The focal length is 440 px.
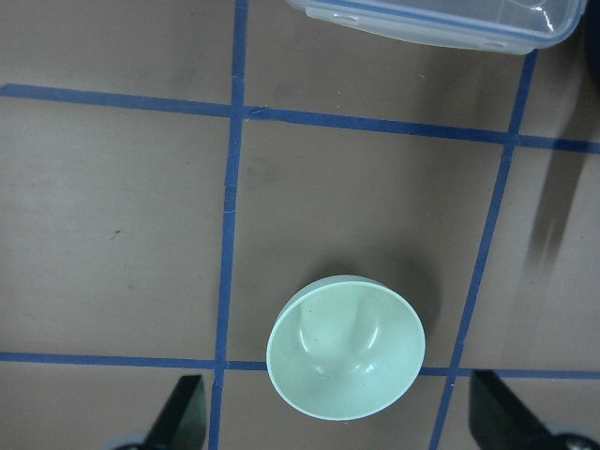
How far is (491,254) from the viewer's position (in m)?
0.41

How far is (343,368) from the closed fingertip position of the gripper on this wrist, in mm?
275

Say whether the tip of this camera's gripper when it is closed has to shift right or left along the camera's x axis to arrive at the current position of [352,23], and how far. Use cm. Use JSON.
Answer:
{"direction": "right", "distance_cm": 2.1}

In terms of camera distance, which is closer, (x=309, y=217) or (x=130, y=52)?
(x=130, y=52)

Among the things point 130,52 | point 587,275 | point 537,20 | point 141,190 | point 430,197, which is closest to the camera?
point 537,20

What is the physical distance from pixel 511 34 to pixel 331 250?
218 mm

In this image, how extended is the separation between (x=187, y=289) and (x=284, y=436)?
0.20m

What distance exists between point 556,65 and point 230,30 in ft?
0.89

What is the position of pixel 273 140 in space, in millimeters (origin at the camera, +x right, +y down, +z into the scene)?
(-24, -71, 364)

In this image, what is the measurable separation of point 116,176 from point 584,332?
48.1 cm

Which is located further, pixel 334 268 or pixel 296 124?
pixel 334 268

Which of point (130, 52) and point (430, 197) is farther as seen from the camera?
point (430, 197)

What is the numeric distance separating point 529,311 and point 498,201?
126 mm

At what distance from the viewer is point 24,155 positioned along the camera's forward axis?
350 mm

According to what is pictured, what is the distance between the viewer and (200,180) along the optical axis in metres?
0.37

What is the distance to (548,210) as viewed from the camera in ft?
1.33

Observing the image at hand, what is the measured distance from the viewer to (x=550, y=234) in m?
0.41

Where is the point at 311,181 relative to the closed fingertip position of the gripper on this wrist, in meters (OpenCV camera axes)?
(-0.003, -0.095, 0.218)

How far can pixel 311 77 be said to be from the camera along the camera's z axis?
0.35 metres

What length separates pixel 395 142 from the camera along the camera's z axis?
0.37 m

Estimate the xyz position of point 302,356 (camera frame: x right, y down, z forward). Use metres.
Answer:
(0.000, 0.124, 0.411)

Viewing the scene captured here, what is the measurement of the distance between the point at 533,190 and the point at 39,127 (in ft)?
1.40

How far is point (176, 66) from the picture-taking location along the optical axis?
34.0 cm

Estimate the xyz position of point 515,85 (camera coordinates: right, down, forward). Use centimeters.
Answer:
(18.0, -11.8, 36.8)

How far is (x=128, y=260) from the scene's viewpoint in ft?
1.26

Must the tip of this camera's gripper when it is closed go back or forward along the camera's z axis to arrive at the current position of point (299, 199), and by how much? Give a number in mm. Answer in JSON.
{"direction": "forward", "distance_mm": 222}

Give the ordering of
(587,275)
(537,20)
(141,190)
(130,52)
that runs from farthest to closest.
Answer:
(587,275) > (141,190) > (130,52) > (537,20)
